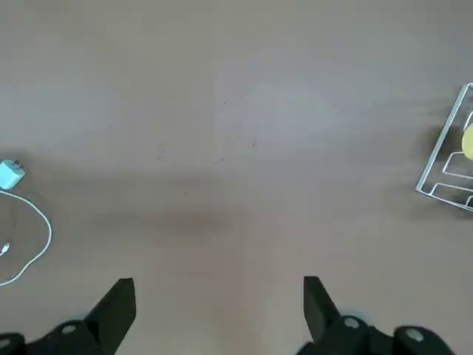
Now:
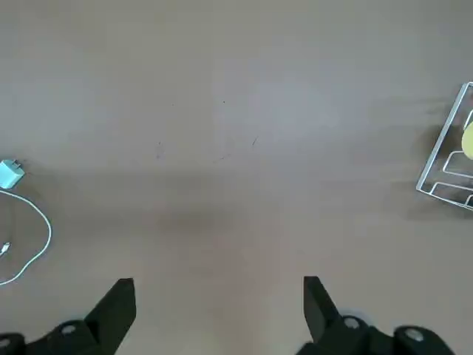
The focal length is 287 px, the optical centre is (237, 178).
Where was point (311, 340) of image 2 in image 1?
on the gripper
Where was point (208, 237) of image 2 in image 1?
[209, 237]
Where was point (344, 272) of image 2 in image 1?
[344, 273]
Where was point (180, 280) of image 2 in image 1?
[180, 281]
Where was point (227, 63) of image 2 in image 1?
[227, 64]
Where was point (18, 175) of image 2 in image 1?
[18, 176]
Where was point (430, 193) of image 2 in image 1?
[430, 194]
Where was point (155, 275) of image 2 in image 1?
[155, 276]
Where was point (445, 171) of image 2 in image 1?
[445, 172]
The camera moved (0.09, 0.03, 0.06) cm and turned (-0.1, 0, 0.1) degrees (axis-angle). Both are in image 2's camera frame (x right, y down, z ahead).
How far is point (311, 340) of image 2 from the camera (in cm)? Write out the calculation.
Same point in image 1: it moves with the camera, so can't triangulate
Depth ≈ 63.4 cm
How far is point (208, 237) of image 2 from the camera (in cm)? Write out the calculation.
Same point in image 1: (209, 237)
Lens distortion: small
Corrected for the turn = (209, 237) rotated by (0.1, 0, -0.1) degrees = (209, 237)
Shift in x = 209 - 208 = 1 px, too small to triangulate
Depth ≈ 60.9 cm
